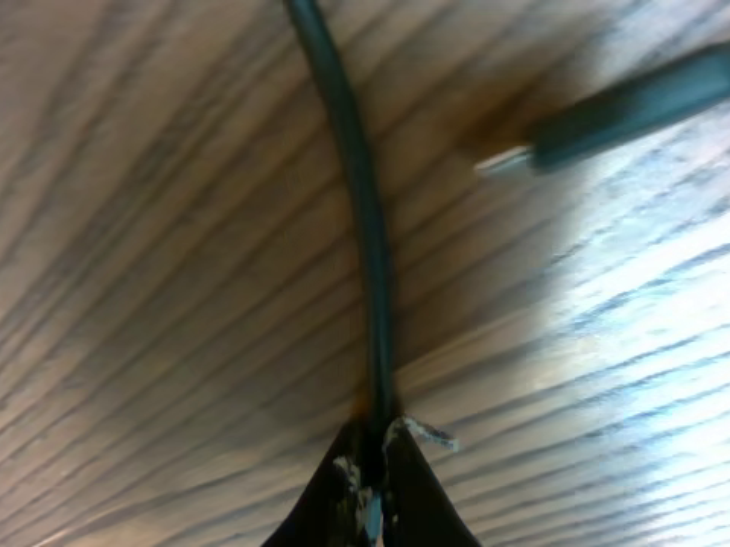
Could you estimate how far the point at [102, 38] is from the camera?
74 mm, roughly.
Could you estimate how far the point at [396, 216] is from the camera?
77 mm, roughly.
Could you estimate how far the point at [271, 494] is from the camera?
106 mm, roughly.
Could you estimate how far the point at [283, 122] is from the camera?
74 mm, roughly.
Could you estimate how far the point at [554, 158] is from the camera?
70 mm, roughly.
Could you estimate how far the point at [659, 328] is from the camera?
78 mm, roughly.
